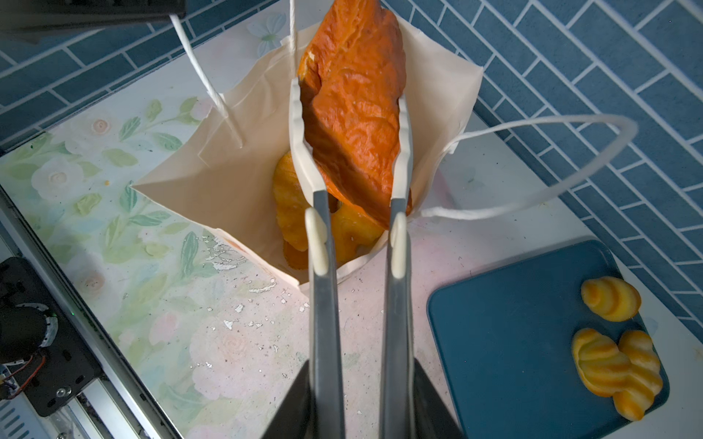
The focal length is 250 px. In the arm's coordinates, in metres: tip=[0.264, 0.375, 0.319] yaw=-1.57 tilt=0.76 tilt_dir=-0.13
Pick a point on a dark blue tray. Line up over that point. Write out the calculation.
Dark blue tray: pixel (506, 319)
Where the gripper would land: (330, 323)
Error right in the picture ≈ 0.295 m
Error up in the picture ≈ 0.004 m
Picture right, in the arm's axes = (cos(yaw), sin(yaw)) = (cos(-1.57), sin(-1.57)) = (0.001, -1.000)
Picture up, in the arm's axes = (-sin(yaw), cos(yaw)) = (1.000, 0.001)
Move = error right · picture right + error up · picture up = 0.295 · (0.001, -1.000) + 0.004 · (1.000, 0.001) = (0.004, -0.295) m
Goal = tip + move = (0.264, 0.375) + (0.004, -0.295) = (0.268, 0.080) m
Length of the move = √(0.004² + (-0.295)²) = 0.295 m
Already lined up (within 0.02 m)? 0.295 ≥ 0.02, so no
